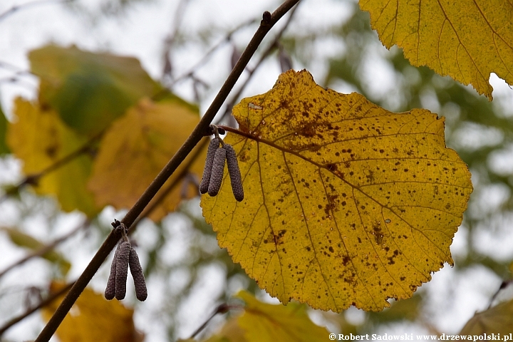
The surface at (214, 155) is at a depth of 10 inches.
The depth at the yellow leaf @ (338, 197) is 11 inches.
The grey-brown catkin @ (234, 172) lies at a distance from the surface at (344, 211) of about 2 inches.
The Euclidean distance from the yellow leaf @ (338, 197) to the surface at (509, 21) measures 3 inches.
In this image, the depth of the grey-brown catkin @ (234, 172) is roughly 10 inches.
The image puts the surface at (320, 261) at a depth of 11 inches.
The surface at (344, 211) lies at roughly 11 inches from the camera.
